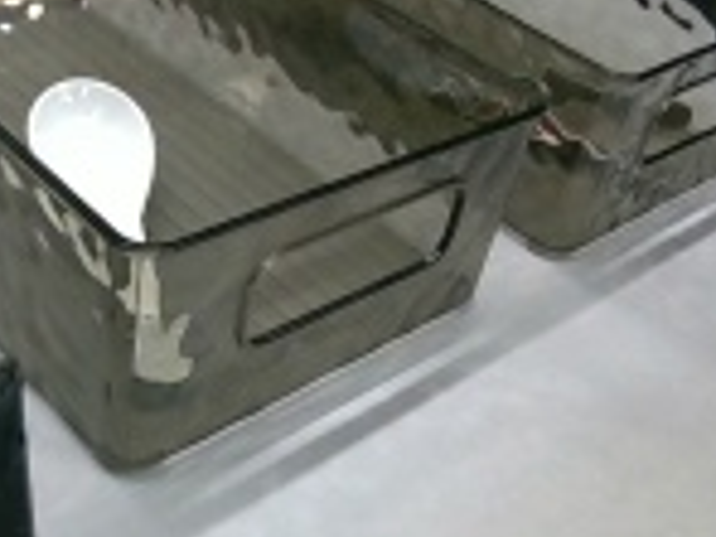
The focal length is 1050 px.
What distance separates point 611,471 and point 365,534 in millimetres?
83

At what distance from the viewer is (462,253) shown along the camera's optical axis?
338mm

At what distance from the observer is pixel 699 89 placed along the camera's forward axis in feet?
1.295

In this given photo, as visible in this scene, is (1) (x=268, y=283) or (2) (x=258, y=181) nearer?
(1) (x=268, y=283)

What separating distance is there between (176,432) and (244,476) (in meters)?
0.023

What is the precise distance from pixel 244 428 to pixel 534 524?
0.086 m

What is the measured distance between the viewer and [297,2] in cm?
38.6

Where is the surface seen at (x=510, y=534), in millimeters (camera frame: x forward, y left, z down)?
(285, -42, 73)

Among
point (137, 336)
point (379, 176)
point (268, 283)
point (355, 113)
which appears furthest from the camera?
point (355, 113)

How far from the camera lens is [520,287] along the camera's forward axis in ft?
1.239

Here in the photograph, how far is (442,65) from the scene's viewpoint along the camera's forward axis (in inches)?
13.71

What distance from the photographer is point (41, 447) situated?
278 millimetres

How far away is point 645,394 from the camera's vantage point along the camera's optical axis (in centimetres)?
34.4

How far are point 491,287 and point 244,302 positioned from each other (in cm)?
13.4

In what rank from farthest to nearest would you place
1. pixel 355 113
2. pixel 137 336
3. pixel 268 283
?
pixel 355 113
pixel 268 283
pixel 137 336

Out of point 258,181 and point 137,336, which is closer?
point 137,336

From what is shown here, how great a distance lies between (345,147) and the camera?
393 millimetres

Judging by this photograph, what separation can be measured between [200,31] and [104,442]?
0.213 m

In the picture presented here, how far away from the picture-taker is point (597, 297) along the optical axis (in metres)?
0.381

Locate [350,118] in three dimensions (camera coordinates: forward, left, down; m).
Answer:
(0.386, 0.003, -0.054)

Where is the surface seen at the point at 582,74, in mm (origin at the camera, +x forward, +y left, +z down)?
(357, -75, -64)

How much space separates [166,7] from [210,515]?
0.248m
